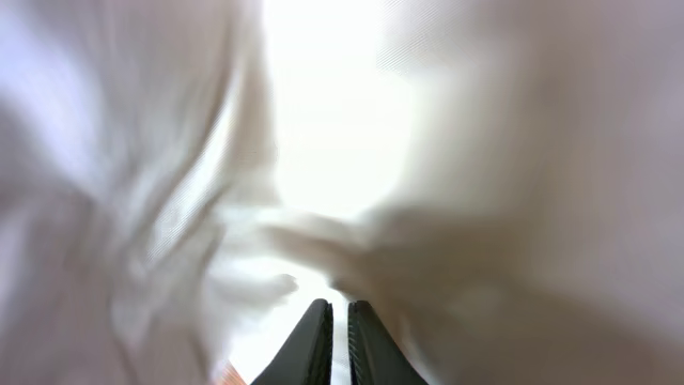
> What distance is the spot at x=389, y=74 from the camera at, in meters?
0.094
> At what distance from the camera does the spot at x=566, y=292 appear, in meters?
0.090
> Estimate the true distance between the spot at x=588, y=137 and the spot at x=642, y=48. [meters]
0.019
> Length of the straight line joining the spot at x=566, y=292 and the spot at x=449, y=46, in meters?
0.071
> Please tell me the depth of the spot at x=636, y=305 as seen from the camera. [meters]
0.084
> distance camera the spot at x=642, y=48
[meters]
0.070
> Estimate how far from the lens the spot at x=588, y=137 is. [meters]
0.078
